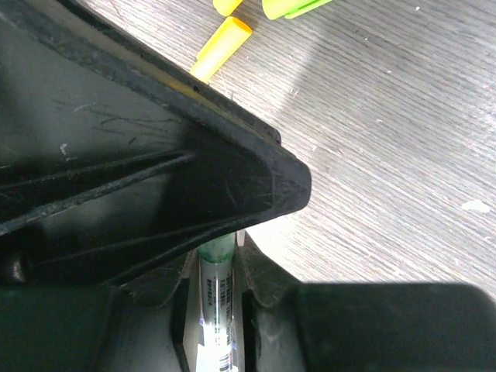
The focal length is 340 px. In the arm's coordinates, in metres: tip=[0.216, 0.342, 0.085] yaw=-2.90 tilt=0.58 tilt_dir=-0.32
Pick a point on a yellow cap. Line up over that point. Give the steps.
Yellow cap: pixel (227, 39)
Where the gripper would land: (276, 160)
Offset right in the image ≈ -0.027 m
Offset up in the image ≈ 0.069 m
Image right, in the arm's axes = (cos(yaw), sin(yaw)) = (cos(-2.90), sin(-2.90)) = (-0.971, -0.239)
Image up, in the arm's axes = (-sin(yaw), cos(yaw)) = (0.239, -0.971)
Move = offset right * image right + offset up * image up = -0.027 * (-0.971, -0.239) + 0.069 * (0.239, -0.971) = (0.043, -0.061) m
Target = tip + move = (0.216, 0.342) + (0.043, -0.061) = (0.259, 0.281) m
Distance to move = sqrt(0.043^2 + (-0.061)^2) = 0.075 m
Already lined up (within 0.02 m)? 0.075 >= 0.02, so no
